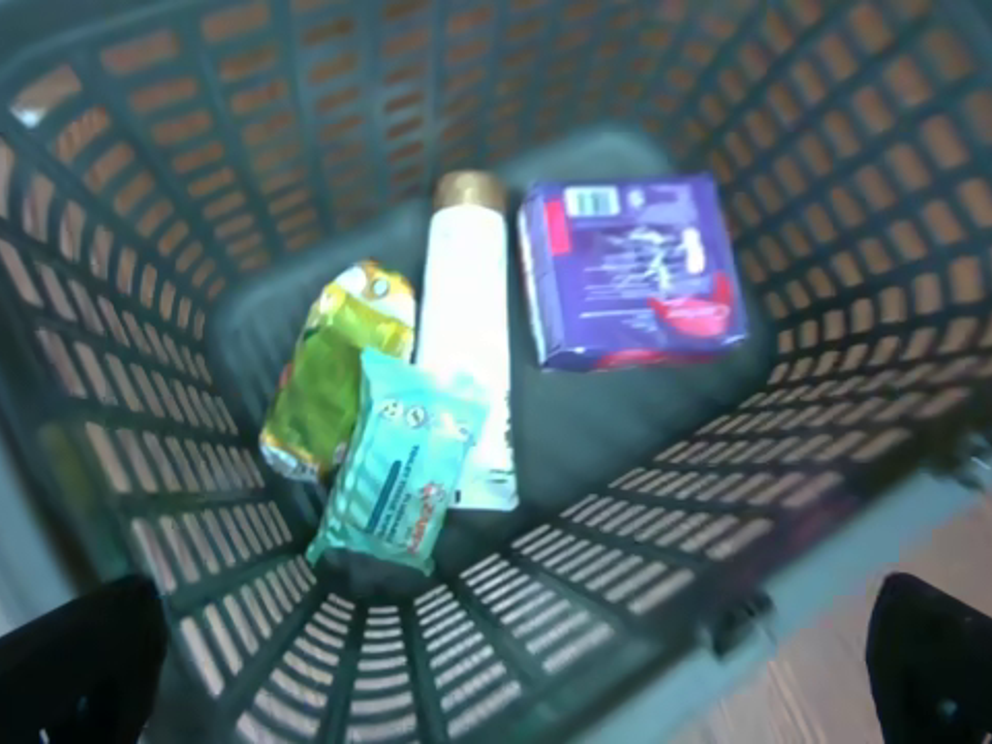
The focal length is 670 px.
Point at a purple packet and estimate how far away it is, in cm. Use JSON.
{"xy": [631, 271], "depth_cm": 42.5}
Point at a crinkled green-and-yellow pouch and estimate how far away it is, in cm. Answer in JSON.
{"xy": [331, 373], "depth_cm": 38.8}
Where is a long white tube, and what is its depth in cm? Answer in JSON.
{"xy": [466, 342], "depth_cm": 42.9}
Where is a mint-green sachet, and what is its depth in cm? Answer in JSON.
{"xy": [395, 459], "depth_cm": 38.4}
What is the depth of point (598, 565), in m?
0.300
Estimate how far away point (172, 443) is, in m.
0.273
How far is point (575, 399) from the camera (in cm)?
46.0
